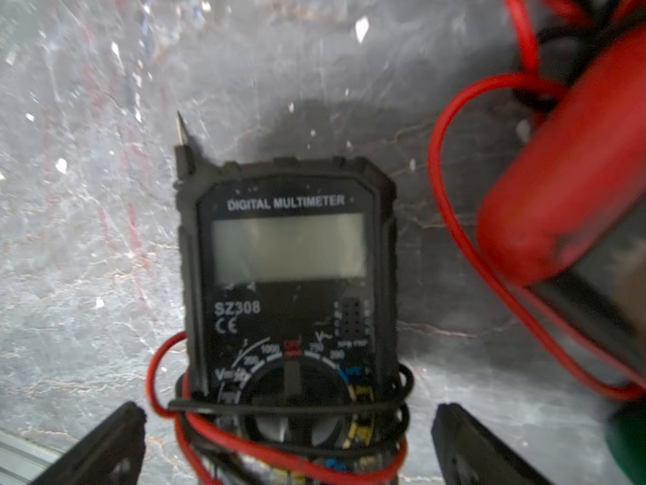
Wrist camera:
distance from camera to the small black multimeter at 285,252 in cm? About 8.5 cm from the camera.
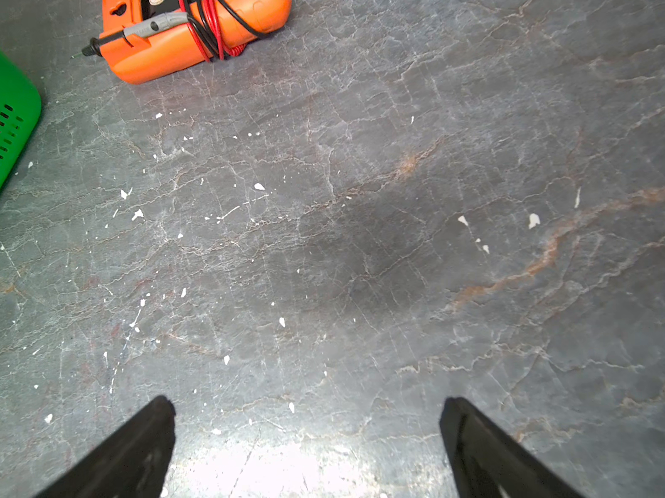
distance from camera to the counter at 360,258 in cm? About 21.3 cm from the camera.
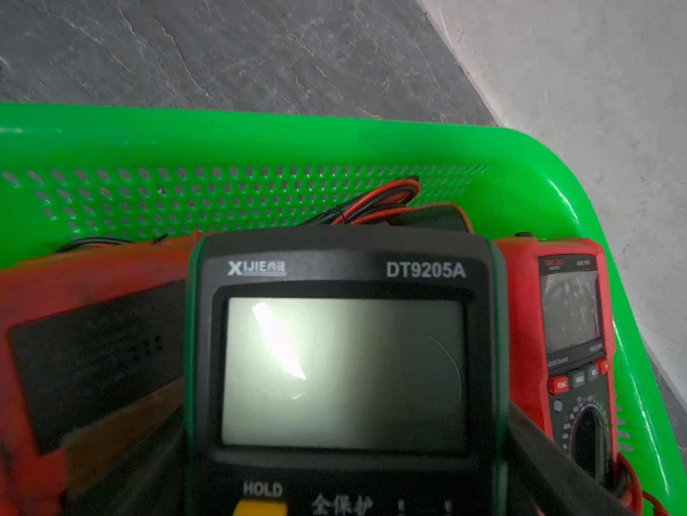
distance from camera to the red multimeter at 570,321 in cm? About 15.3 cm from the camera.
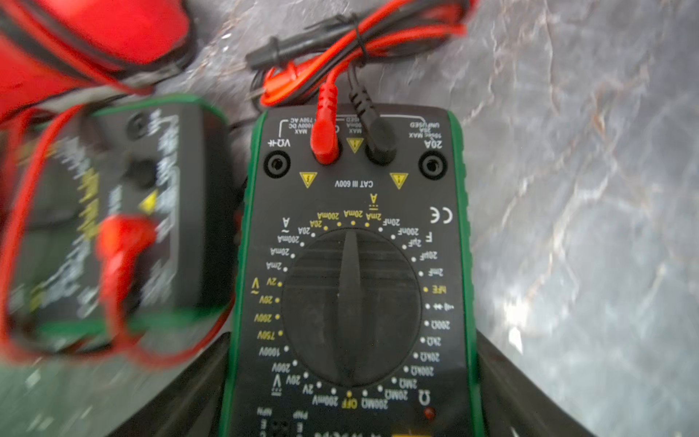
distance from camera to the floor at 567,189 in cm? About 10.1 cm from the camera.
